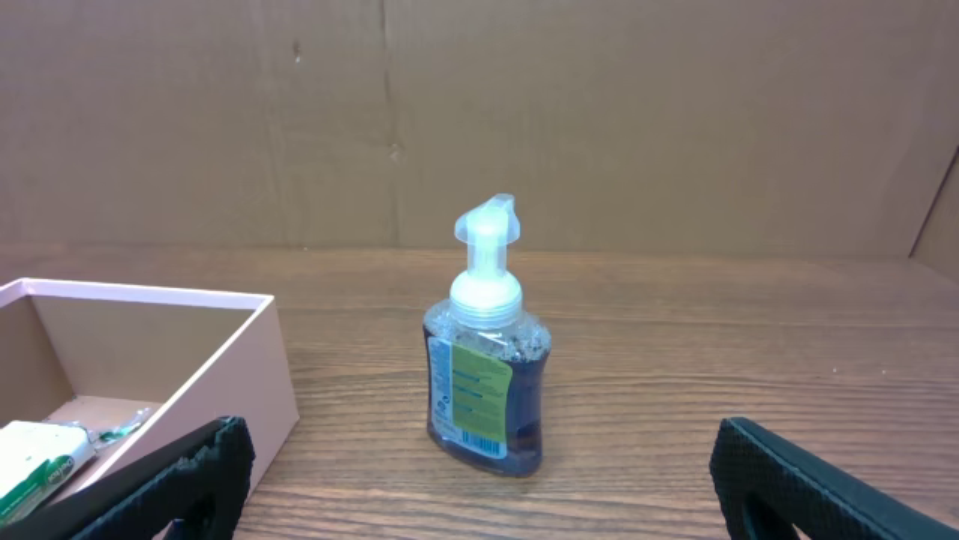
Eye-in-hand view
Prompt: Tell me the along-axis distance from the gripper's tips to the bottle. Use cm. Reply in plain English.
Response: 16.3 centimeters forward.

